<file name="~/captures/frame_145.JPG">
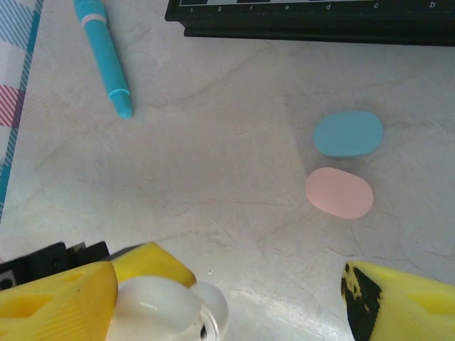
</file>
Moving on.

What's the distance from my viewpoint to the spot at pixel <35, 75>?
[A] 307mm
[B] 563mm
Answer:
B
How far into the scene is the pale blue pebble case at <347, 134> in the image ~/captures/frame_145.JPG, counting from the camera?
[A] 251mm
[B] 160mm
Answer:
A
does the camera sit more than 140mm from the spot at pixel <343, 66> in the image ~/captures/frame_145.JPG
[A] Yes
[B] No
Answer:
A
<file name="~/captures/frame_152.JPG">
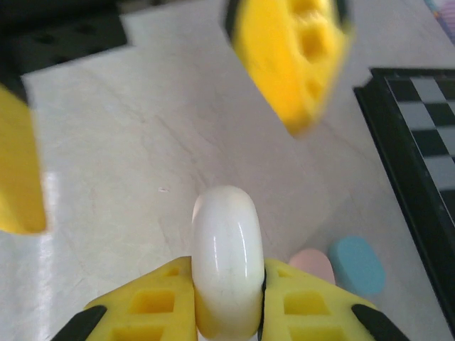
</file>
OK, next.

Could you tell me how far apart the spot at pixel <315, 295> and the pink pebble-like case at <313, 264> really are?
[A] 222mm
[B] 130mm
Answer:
A
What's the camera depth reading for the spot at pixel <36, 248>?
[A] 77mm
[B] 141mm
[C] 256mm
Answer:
C
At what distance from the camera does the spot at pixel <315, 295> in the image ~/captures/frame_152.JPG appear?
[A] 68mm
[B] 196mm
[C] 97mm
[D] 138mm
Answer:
A
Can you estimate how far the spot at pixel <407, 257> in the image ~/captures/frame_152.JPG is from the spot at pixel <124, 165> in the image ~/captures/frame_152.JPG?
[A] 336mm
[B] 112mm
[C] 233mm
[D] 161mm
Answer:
A
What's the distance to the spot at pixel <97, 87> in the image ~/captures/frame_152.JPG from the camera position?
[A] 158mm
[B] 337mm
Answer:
B
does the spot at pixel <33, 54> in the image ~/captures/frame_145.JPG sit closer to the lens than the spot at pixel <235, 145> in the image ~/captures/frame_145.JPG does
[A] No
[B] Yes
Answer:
A
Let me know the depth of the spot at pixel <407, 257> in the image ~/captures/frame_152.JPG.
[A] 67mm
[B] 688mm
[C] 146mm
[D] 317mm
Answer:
D
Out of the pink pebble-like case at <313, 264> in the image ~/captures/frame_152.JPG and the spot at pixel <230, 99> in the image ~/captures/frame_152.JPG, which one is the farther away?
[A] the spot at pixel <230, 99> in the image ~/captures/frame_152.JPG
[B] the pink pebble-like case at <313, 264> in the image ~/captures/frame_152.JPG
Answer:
A
